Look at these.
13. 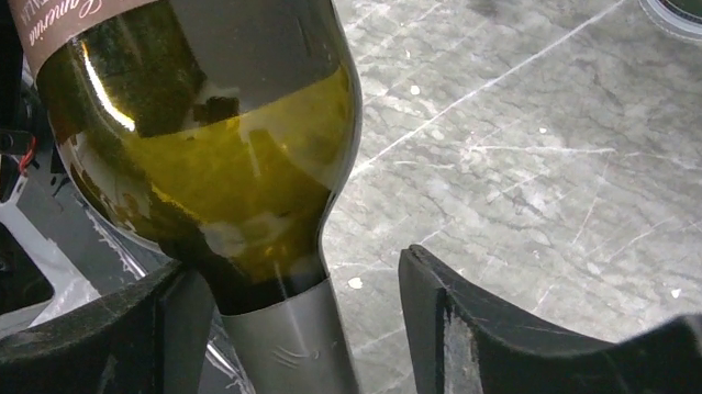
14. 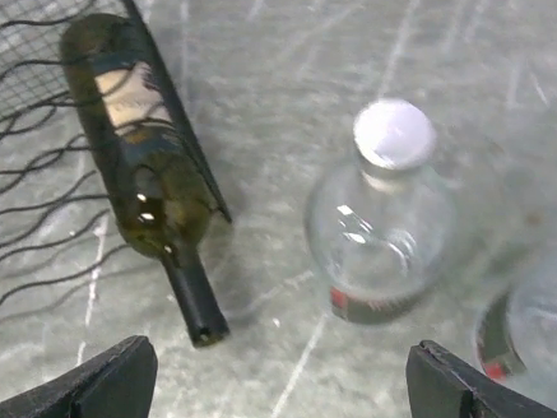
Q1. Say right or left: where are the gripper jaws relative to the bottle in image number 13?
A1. Right.

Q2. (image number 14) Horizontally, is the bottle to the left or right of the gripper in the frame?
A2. Left.

